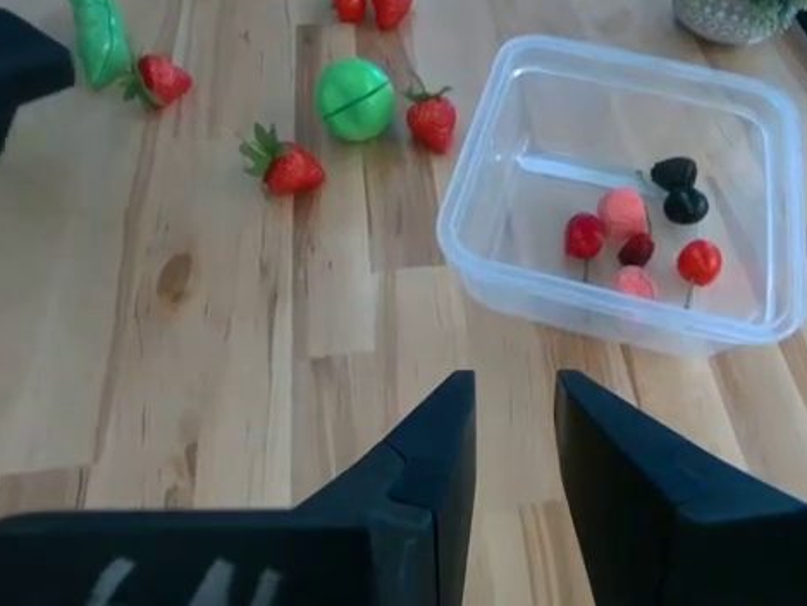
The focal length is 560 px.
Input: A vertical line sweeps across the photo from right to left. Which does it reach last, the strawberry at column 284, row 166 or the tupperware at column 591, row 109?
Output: The strawberry.
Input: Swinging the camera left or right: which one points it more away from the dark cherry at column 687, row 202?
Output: Left.
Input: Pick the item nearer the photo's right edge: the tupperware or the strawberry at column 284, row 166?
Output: The tupperware.
